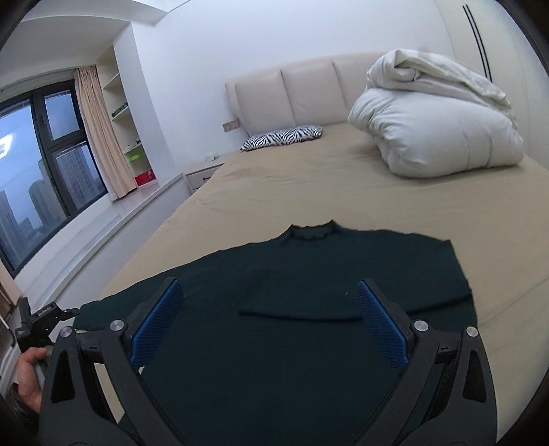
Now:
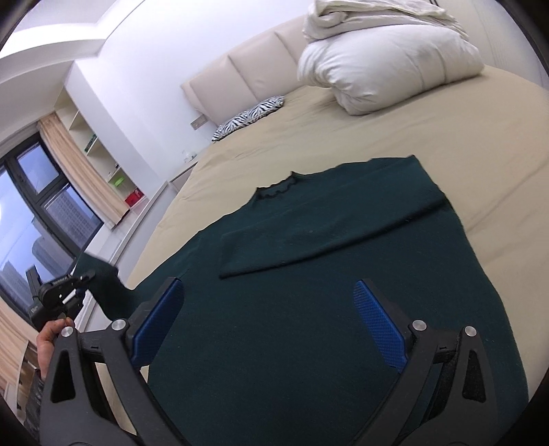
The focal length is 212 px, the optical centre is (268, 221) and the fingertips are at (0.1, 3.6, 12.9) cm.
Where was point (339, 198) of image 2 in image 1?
[377, 266]
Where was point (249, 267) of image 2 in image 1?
[276, 312]
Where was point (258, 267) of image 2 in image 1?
[286, 315]
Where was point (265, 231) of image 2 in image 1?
[298, 278]
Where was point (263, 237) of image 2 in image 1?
[295, 284]
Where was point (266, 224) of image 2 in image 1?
[299, 271]
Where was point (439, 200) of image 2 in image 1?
[464, 295]
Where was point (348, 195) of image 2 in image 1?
[385, 266]
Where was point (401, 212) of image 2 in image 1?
[432, 297]
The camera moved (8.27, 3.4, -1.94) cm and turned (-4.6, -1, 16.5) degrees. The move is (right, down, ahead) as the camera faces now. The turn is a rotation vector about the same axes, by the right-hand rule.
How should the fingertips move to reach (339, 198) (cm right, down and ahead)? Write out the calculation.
Match in image 1: (377, 266)
Lens distortion: too large to triangulate
Depth by eye ≈ 34.2 cm
Right of the camera ≈ 12.1 cm
Down from the camera ≈ -3.9 cm
From the fingertips = (right, down, depth) - fingertips = (12.1, -3.9, 34.2) - (0.1, 3.6, 12.9) = (12.0, -7.5, 21.3) cm
Between the fingers? no
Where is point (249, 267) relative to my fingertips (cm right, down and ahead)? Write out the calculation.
Match in image 1: (276, 312)
Lens distortion: small
With the camera's turn undone = (276, 312) rotated by (4.6, 1, -16.5) degrees = (302, 287)
Parallax in x = 302 - 249 = 53 px
Pixels from centre = 302 - 268 = 34 px
Depth = (focal length * move right - pixels from centre * move ahead) / parallax = (212 * 8.27 - 34 * (-1.94)) / 53 = (1753.24 - (-65.96)) / 53 = 1819.2 / 53 = 34.3 cm
Right of the camera = (x - centre x) * depth / focal length = (249 - 268) * 34.3 / 212 = -3.1 cm
Down from the camera = (y - centre y) * depth / focal length = (267 - 221) * 34.3 / 212 = 7.4 cm
From the fingertips = (right, down, depth) - fingertips = (-3.1, 7.4, 34.3) - (0.1, 3.6, 12.9) = (-3.2, 3.8, 21.4) cm
Between the fingers? no
